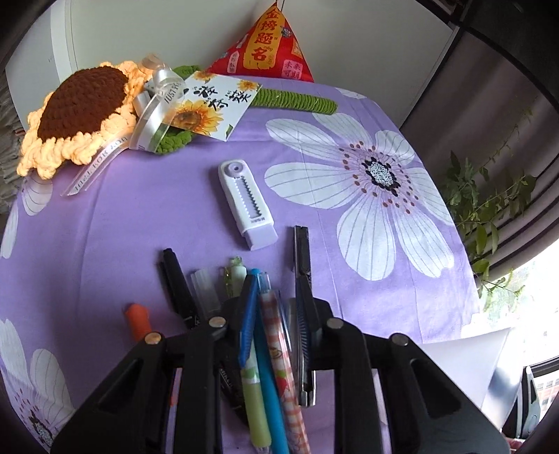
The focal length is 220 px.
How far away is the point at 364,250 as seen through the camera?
0.543ft

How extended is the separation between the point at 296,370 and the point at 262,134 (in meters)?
0.206

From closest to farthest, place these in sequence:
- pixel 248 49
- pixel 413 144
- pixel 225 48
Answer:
1. pixel 248 49
2. pixel 225 48
3. pixel 413 144

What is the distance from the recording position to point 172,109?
147 mm

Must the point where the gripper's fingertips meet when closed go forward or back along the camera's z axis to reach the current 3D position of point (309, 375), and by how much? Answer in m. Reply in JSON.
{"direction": "back", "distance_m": 0.036}

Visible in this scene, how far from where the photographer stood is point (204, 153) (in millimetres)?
179

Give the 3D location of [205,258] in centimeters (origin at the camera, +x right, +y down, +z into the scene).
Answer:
(-5.0, 2.0, 13.7)

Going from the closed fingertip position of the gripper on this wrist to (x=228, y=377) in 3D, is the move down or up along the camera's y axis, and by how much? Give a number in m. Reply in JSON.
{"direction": "down", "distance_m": 0.049}

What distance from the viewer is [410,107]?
1.887ft

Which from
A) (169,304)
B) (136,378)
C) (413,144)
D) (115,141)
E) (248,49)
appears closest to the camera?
(136,378)

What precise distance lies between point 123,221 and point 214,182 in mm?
82

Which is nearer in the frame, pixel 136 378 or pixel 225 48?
pixel 136 378

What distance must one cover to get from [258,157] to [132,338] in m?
0.179

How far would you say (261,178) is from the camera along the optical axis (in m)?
0.178

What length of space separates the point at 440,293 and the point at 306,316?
16.9cm

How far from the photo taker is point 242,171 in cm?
15.6

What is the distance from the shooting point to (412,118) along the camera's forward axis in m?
0.635

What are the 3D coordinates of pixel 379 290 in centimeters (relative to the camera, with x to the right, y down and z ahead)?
(7.8, 4.9, 15.1)

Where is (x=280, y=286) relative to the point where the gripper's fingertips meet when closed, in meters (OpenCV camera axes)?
(0.000, 0.004, 0.008)

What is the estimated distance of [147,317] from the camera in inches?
4.13

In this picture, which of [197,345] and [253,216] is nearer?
[197,345]

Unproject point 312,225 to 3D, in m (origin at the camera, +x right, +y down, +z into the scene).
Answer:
(0.025, -0.002, 0.167)

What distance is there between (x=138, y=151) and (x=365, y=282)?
9.19 inches

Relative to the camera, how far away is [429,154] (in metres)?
0.610

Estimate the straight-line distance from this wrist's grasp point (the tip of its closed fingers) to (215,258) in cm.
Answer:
4.7

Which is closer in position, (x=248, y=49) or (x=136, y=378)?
(x=136, y=378)
